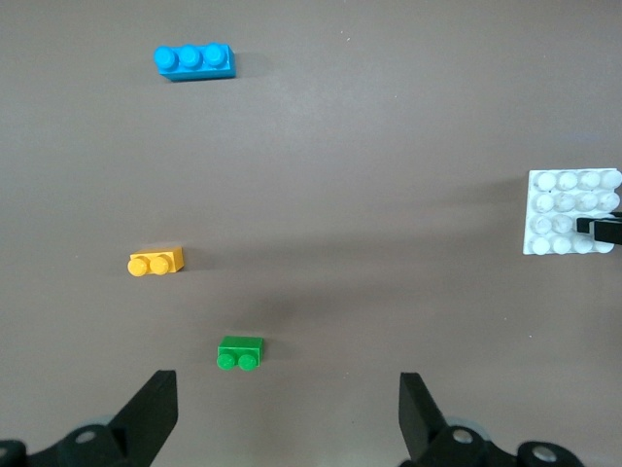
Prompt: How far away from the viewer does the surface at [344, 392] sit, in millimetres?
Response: 619 millimetres

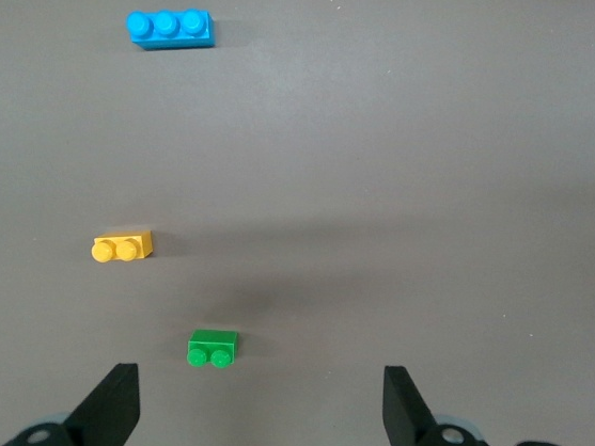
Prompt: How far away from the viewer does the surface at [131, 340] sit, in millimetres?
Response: 599 millimetres

